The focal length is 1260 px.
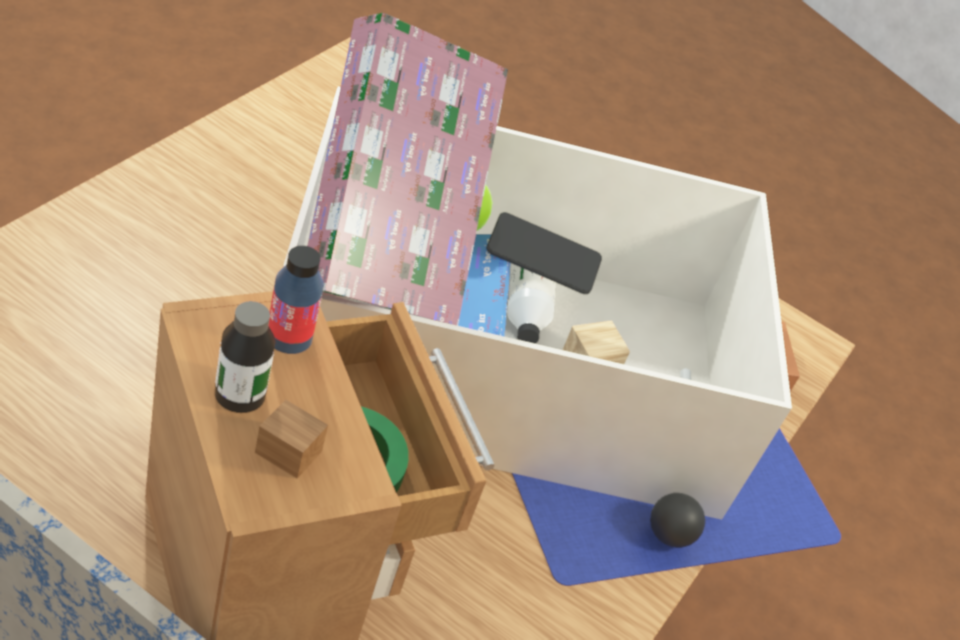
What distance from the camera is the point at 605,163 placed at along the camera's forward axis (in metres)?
1.710

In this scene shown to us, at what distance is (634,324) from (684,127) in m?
1.696

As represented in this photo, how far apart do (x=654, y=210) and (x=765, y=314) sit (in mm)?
253

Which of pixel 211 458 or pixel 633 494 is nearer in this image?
pixel 211 458

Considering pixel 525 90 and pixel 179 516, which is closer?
pixel 179 516

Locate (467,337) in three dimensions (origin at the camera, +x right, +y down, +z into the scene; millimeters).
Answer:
(-14, 20, 1410)

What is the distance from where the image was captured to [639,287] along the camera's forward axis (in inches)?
73.23

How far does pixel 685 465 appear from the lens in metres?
1.528

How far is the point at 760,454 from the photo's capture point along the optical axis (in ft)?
4.928

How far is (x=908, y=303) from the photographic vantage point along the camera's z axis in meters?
3.076

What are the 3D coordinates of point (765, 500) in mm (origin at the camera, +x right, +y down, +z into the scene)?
(371, 235, 1634)

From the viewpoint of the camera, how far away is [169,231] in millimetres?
1725

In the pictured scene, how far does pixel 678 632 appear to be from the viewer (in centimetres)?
224.2

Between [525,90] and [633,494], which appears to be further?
[525,90]

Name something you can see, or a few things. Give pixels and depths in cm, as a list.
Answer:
- ball (677, 520): 150.0 cm

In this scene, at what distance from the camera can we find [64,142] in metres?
2.764

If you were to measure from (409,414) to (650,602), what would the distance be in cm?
41.2

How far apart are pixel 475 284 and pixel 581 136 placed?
173.8 cm
